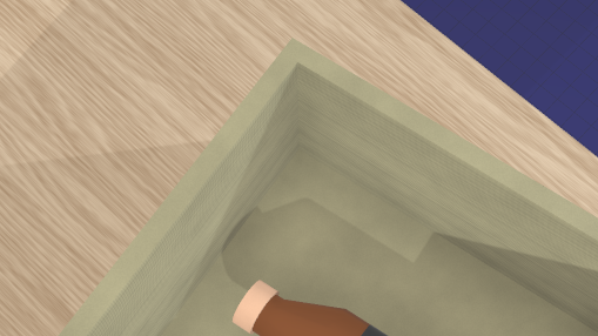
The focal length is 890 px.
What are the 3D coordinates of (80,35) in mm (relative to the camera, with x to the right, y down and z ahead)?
(-154, -93, 645)

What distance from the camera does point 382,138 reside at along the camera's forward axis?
1.682 feet

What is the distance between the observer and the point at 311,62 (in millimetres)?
498

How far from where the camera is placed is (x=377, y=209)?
589mm

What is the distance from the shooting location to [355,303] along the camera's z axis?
56.4 centimetres

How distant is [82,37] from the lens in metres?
0.645

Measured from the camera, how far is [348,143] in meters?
0.549

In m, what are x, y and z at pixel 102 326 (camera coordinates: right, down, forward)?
(-0.099, 0.080, 0.453)

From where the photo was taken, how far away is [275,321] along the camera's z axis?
1.693 ft

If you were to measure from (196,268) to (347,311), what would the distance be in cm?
9.7

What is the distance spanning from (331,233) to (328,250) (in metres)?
0.012

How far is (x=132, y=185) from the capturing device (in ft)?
1.968

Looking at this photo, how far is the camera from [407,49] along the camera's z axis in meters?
0.640

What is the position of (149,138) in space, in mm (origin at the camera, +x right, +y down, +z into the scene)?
(-101, -20, 613)
